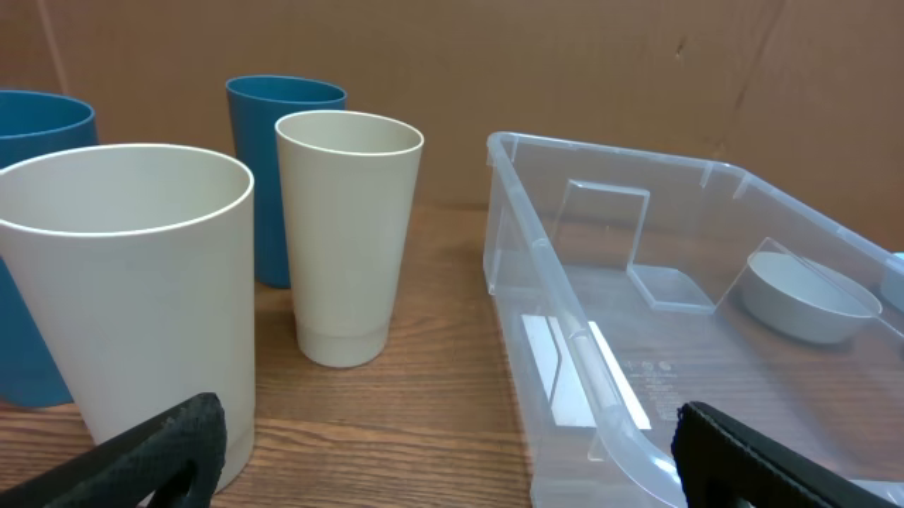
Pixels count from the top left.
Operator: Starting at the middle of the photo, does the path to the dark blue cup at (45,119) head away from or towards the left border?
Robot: towards
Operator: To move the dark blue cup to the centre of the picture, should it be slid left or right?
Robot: right
